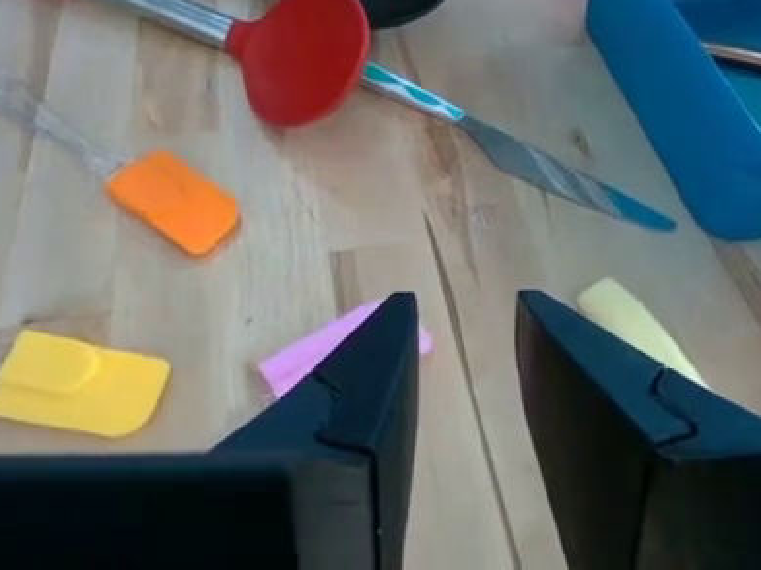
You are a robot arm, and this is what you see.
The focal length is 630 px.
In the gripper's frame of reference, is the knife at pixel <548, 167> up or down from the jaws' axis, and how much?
down: 2.8 cm

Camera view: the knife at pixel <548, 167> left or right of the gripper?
right

